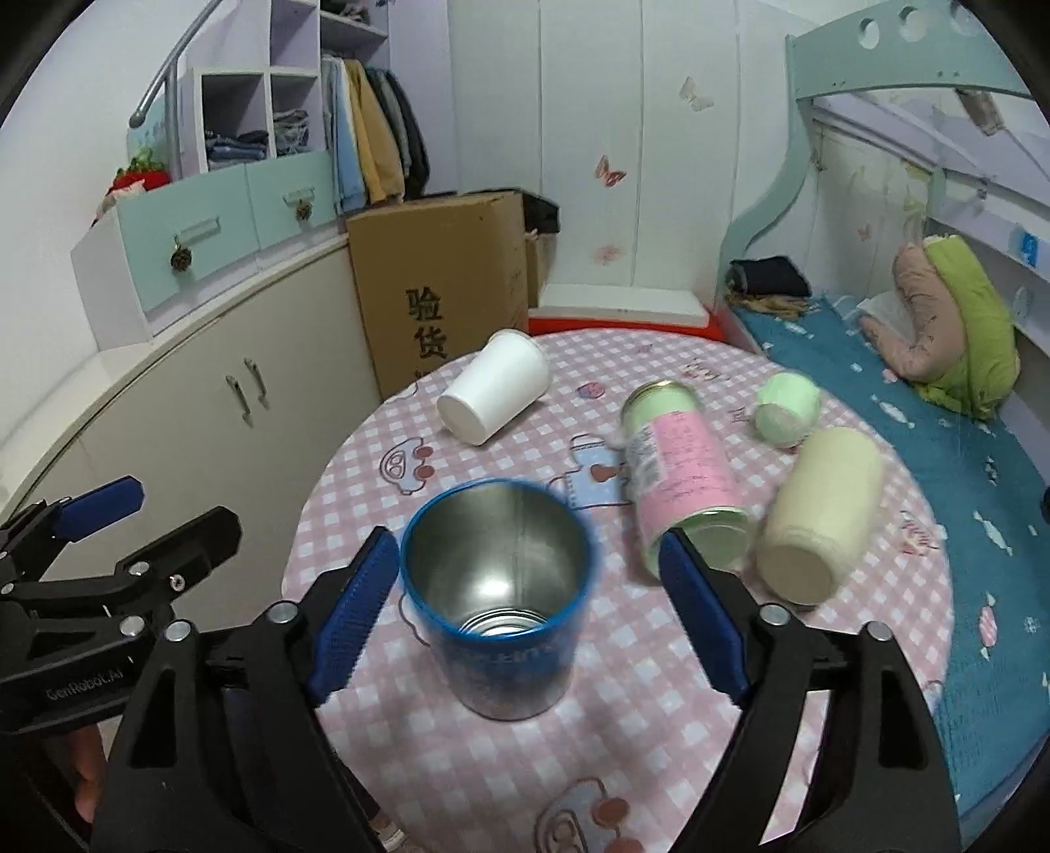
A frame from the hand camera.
Q: Suppose a radar at the camera lens pinged once. Would the echo off the green-and-pink can at column 683, row 473 arrive before the echo off the white cup at column 496, row 394?
A: yes
Q: Which way would a fan aimed from the cream cup at column 824, row 512 at the white cup at column 496, row 394 push the air, right or left as seen by the camera?
A: left
Q: Which of the two gets the smaller horizontal pixel coordinate, the white cup at column 496, row 394 or the green-and-pink can at column 683, row 473?
A: the white cup
Q: Suppose the robot wants the cream cup at column 824, row 512 dead centre in its view. Should it rotate the camera left or right?
A: right
Q: If you moved straight from the lens to each object at the same pace, which trip, to the white cup at column 496, row 394 or the green-and-pink can at column 683, row 473, would be quicker?
A: the green-and-pink can
